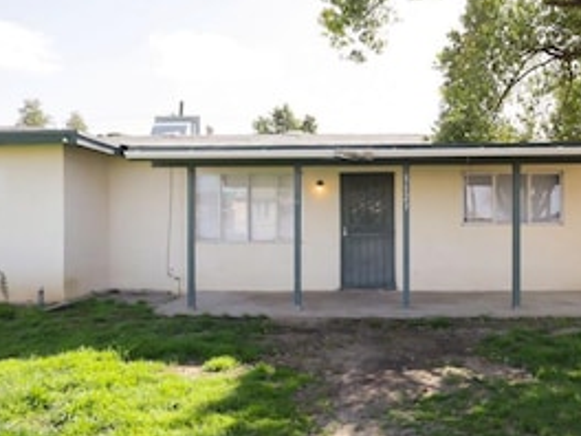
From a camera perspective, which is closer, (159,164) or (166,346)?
(166,346)

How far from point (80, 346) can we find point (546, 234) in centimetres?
798

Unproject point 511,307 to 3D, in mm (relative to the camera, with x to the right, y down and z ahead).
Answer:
(3467, 1384, 8384)

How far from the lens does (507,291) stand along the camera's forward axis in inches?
391

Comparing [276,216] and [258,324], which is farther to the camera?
[276,216]

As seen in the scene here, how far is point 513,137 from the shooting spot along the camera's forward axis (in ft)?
42.6

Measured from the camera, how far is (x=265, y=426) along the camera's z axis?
404 cm

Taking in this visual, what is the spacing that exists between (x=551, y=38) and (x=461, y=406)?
7.71 metres

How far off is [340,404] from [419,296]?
5.50m

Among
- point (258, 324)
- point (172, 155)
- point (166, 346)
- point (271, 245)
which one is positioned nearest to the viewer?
point (166, 346)

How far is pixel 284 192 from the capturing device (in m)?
10.6

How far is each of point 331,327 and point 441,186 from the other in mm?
4085

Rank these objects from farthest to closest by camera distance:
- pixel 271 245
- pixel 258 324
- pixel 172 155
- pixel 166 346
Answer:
1. pixel 271 245
2. pixel 172 155
3. pixel 258 324
4. pixel 166 346

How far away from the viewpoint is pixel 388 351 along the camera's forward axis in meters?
6.20

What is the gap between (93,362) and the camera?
565cm

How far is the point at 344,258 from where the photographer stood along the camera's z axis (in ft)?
34.6

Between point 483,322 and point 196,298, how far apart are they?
15.8ft

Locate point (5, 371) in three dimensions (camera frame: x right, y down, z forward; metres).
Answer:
(-2.58, 1.41, 5.45)

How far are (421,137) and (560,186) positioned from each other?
3.45m

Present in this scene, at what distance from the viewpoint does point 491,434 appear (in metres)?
3.77

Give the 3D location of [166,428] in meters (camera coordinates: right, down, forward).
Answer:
(-0.84, 1.46, 4.00)

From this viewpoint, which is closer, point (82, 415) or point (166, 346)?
point (82, 415)

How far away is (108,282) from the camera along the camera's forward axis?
11.3 meters
